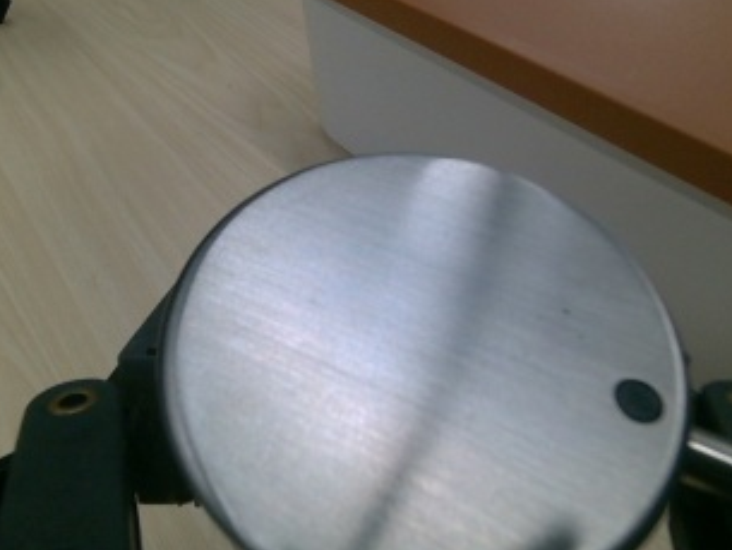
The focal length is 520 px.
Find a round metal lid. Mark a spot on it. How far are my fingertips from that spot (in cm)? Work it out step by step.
Where the fingertips would meet: pixel (371, 296), depth: about 11.2 cm
Round metal lid: pixel (421, 373), depth: about 6.5 cm
Forward = object depth - fingertip depth = 6.5 - 11.2 = -4.7 cm
Right of the fingertips: about 0.2 cm
Down from the fingertips: about 0.7 cm
Total distance = sqrt(forward^2 + right^2 + down^2) = sqrt((-4.7)^2 + 0.2^2 + 0.7^2) = 4.8 cm
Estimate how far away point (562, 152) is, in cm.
16.5
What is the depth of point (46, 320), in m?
0.221
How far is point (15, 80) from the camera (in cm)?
35.0
